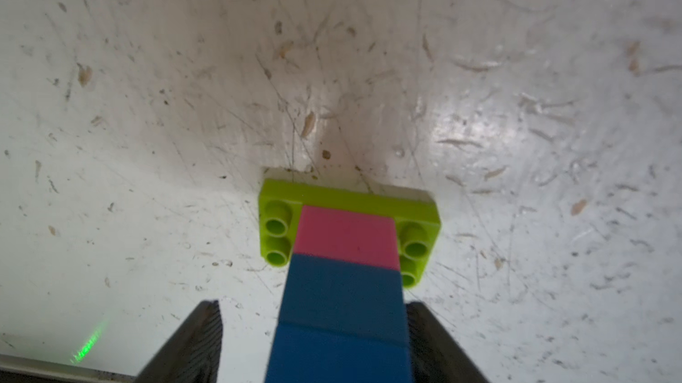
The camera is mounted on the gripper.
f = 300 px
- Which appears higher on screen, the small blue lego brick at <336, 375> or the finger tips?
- the finger tips
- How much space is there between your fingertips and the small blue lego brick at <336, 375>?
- approx. 3.0 centimeters
